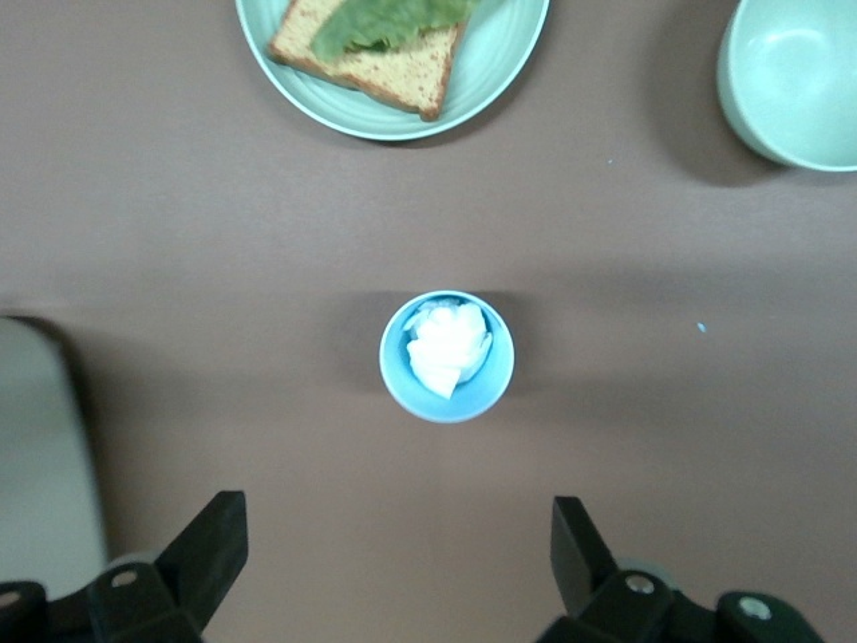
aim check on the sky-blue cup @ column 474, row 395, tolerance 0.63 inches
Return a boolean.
false
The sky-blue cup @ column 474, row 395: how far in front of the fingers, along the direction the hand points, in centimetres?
16.7
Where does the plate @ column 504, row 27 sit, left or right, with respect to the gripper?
right
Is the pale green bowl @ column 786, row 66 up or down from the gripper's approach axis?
up
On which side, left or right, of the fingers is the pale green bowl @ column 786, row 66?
right
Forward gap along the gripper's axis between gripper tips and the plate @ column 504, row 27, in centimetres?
19.3
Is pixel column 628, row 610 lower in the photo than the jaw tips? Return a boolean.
true
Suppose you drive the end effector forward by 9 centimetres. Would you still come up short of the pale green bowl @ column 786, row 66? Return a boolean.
true
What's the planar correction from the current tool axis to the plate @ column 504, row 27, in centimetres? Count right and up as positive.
5.6, 24.1
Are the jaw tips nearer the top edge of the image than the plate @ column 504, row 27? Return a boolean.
false
